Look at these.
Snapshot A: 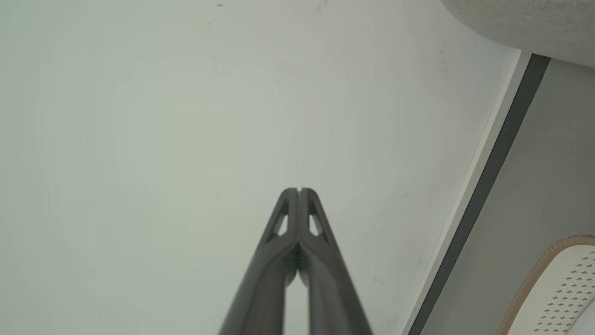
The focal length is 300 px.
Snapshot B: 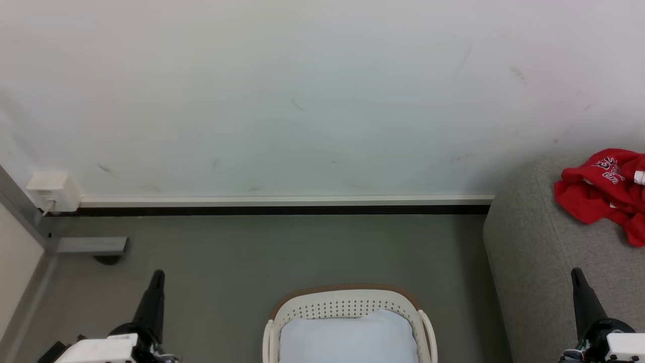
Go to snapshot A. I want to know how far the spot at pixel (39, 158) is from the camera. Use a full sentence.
The z-distance from the camera to the spot at pixel (39, 158) is 56.2 centimeters.
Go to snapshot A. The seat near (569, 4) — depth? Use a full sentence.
From where the picture was taken, the seat near (569, 4) is about 18.6 centimeters away.
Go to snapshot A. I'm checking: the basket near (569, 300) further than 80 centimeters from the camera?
No.
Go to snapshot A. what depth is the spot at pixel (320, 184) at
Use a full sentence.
The z-distance from the camera to the spot at pixel (320, 184) is 63.2 centimeters.
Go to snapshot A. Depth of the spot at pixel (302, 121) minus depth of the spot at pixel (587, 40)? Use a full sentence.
Measured from the camera, the spot at pixel (302, 121) sits behind the spot at pixel (587, 40) by 37.0 centimeters.
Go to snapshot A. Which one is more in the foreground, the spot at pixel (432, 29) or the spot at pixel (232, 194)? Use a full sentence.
Between the spot at pixel (232, 194) and the spot at pixel (432, 29), the nearer to the camera turns out to be the spot at pixel (432, 29).
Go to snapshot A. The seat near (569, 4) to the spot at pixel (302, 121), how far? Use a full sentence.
The distance from the seat near (569, 4) to the spot at pixel (302, 121) is 41.9 centimeters.
